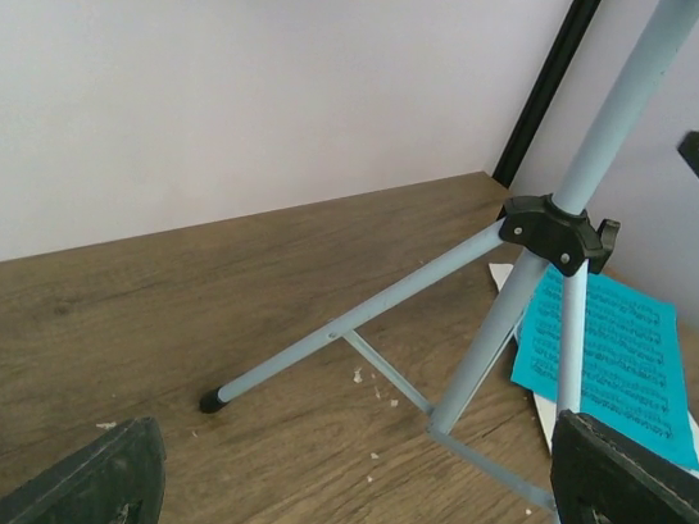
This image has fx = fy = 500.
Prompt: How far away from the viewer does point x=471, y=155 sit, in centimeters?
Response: about 89cm

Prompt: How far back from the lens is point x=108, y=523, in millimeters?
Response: about 77mm

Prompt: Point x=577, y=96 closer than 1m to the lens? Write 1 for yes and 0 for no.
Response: 1

